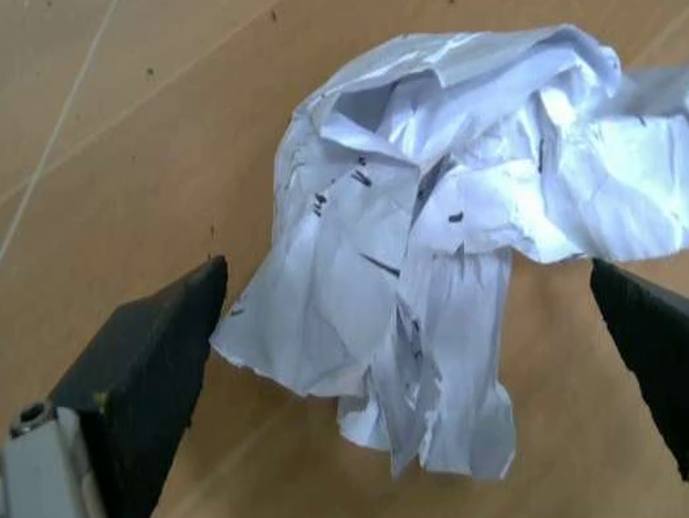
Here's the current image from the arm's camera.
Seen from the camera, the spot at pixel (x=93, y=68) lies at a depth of 23cm.
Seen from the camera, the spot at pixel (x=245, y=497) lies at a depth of 15cm.
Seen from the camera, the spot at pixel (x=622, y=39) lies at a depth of 19cm.
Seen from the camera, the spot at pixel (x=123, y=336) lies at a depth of 9cm.
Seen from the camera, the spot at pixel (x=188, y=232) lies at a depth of 19cm.
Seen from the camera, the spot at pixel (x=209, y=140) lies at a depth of 20cm.
